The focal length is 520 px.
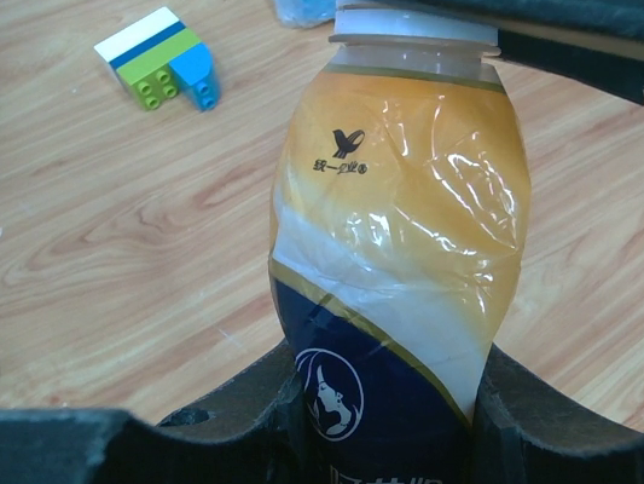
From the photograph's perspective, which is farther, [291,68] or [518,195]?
[291,68]

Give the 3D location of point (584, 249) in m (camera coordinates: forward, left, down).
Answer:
(0.368, -0.196, 0.006)

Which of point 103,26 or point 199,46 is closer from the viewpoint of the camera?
point 199,46

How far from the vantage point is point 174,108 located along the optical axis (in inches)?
17.10

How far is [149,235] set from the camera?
0.391 meters

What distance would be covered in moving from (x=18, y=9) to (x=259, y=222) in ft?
0.956

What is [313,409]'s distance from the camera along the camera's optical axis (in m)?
0.088

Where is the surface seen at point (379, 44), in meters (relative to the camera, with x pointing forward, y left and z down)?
(0.087, -0.010, -0.033)

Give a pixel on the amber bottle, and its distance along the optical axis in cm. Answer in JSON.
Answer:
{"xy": [400, 263], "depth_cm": 7.6}

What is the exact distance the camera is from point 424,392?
0.266 ft

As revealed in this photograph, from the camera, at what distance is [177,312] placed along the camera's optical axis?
367mm

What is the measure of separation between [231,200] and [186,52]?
11.9 cm

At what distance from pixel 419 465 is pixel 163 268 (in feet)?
1.051

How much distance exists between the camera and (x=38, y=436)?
0.036 m

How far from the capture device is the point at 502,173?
0.079 m

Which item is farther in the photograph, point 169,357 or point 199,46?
point 199,46

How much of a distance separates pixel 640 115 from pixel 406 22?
426 millimetres

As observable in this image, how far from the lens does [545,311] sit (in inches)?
13.84
